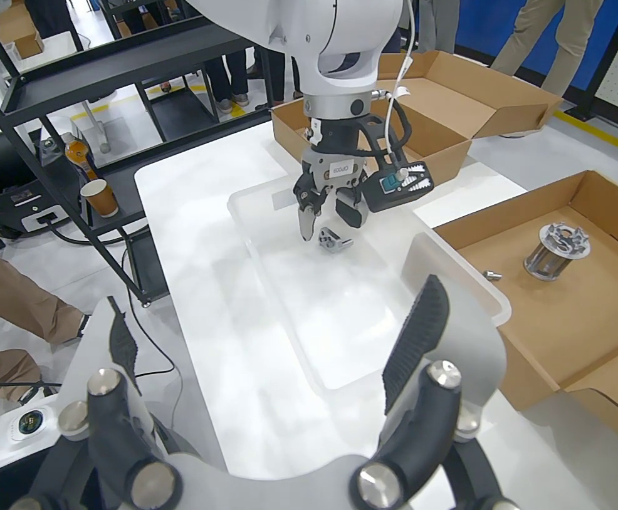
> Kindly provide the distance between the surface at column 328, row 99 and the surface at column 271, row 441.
approx 35.7 cm
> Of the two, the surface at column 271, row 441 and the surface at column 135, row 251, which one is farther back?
The surface at column 135, row 251 lies farther out.
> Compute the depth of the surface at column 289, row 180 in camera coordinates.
Depth: 44.3 cm.
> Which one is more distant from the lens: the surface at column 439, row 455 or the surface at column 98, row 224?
Farther: the surface at column 98, row 224
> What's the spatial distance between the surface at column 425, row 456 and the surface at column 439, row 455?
Looks like 0.4 cm.
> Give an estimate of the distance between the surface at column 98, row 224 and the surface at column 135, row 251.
roughly 45.5 cm
